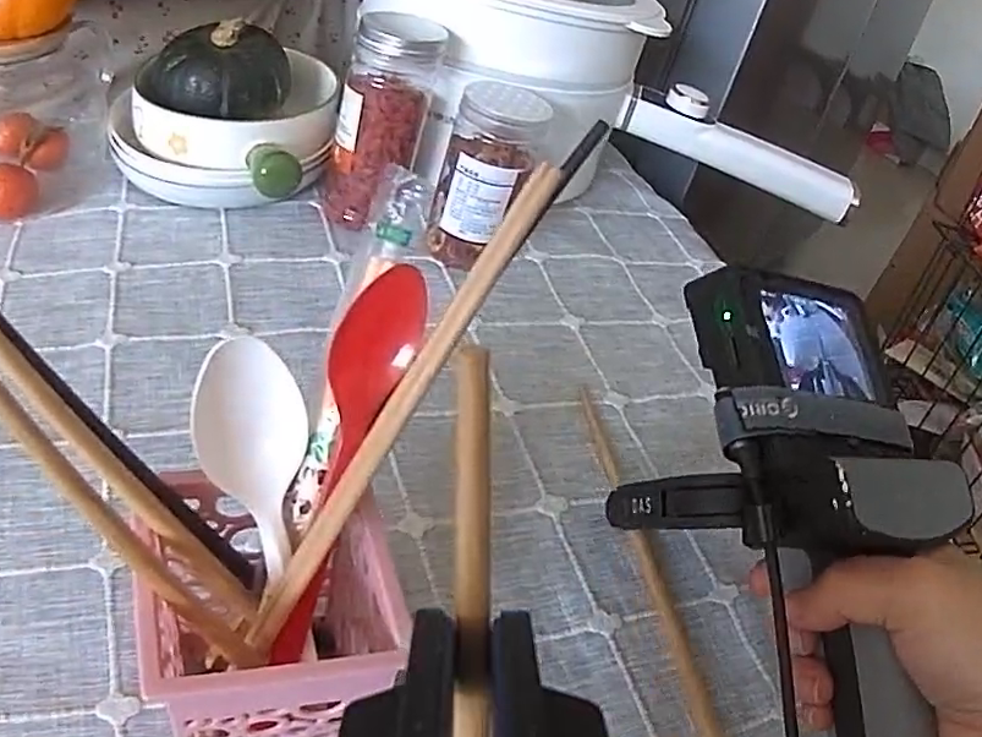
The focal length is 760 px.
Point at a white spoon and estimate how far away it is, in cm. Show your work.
Pixel: (247, 408)
Edges: (198, 464), (300, 464)
Span in the image = 300 - 198 = 102 px
Actual span ≈ 3.1 cm
Distance from the camera = focal length · actual span / span in the image = 760 · 3.1 / 102 = 23.1 cm
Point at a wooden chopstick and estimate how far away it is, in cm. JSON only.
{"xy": [472, 362], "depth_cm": 14.9}
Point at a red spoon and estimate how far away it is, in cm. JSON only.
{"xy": [383, 325], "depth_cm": 21.0}
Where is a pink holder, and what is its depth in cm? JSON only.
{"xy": [247, 727], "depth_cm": 21.1}
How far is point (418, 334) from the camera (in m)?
0.215
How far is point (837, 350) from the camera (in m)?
0.261
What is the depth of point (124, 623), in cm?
28.0
